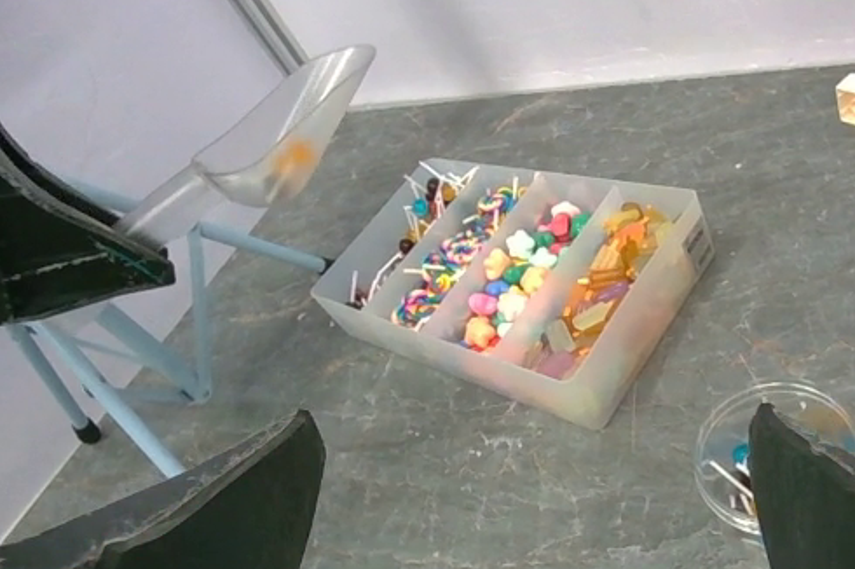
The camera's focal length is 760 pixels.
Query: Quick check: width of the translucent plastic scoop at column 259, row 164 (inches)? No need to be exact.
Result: 2in.
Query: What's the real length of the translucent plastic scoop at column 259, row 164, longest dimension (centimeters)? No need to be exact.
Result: 15cm.
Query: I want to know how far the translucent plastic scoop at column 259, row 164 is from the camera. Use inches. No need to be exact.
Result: 16in.
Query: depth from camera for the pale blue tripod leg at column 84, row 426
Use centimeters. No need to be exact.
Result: 72cm.
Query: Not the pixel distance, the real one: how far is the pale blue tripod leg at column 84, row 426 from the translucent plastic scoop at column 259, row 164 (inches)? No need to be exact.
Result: 18in.
